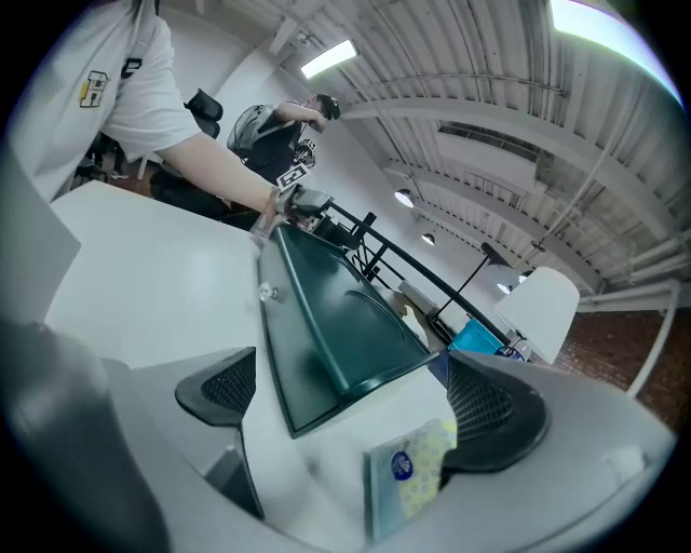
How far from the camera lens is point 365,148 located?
3178 millimetres

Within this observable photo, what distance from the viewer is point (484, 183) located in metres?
2.179

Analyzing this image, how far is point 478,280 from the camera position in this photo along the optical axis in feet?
12.323

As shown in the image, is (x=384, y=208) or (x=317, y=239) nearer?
(x=317, y=239)

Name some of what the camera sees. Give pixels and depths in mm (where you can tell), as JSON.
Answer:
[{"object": "small yellow-and-blue packet", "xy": [416, 480]}, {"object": "box", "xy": [335, 323], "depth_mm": 119}]

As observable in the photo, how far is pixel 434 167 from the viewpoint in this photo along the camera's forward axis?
2.855m

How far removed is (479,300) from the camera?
366.6 centimetres

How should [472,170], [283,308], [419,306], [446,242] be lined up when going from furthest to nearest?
[446,242] → [472,170] → [419,306] → [283,308]

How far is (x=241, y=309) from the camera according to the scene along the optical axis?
15.9 cm

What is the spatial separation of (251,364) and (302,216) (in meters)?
0.247

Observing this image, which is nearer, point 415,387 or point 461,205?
point 415,387

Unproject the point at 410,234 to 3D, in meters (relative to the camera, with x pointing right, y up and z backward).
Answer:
(1.985, 1.220, -4.831)

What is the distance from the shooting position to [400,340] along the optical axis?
148 mm

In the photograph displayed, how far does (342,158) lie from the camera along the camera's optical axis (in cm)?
311.9

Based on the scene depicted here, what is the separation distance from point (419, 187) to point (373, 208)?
137.5 centimetres

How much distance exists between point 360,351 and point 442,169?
3920 mm

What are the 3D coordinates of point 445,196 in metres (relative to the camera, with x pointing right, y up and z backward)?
(2.351, 1.869, -3.349)

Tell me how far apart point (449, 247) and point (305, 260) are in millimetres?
5077
